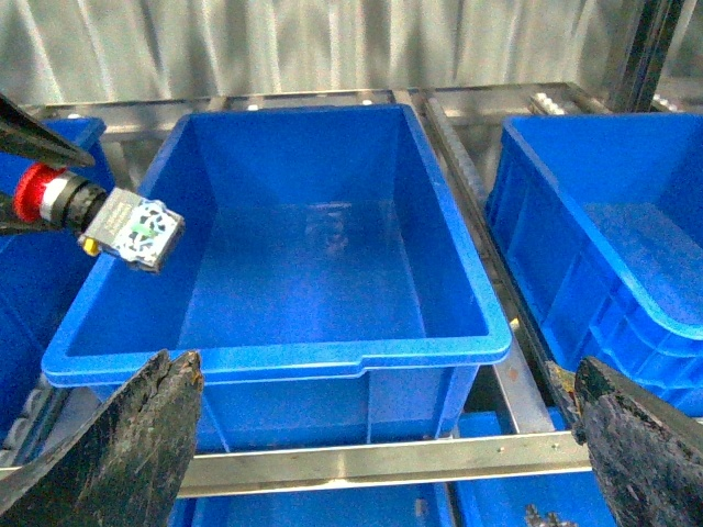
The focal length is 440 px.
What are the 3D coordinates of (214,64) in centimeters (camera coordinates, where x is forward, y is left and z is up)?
(106.8, 33.7, 50.4)

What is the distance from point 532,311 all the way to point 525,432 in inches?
7.08

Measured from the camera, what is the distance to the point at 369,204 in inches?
30.80

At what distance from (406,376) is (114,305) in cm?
26.9

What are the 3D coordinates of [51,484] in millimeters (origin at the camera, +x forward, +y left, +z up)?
(62, 43, -31)

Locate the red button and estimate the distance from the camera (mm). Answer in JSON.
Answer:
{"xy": [51, 192], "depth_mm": 239}

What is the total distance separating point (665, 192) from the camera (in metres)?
0.73

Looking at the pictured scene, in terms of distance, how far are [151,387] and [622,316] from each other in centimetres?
40.1

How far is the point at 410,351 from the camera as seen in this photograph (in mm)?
317

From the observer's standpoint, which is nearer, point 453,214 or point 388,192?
point 453,214

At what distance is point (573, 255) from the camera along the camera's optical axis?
443 millimetres

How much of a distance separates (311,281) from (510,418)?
32.2 centimetres

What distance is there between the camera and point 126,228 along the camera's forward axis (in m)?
0.23

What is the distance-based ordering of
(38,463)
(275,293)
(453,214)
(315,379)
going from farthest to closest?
(275,293) > (453,214) > (315,379) > (38,463)

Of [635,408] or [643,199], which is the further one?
[643,199]

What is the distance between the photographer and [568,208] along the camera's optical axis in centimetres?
45.5

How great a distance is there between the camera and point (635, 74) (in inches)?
35.76

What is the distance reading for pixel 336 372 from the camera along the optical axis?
31.5 cm
